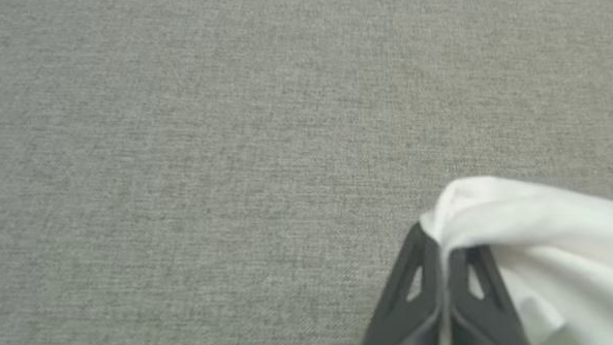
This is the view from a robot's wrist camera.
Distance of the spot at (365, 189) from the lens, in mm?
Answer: 170 millimetres
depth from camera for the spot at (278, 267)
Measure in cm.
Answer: 15.7 centimetres
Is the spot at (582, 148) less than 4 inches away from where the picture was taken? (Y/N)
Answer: N
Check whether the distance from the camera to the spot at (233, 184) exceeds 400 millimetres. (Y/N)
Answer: N
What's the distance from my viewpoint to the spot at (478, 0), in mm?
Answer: 235 millimetres
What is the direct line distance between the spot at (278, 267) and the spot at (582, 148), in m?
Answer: 0.118 metres
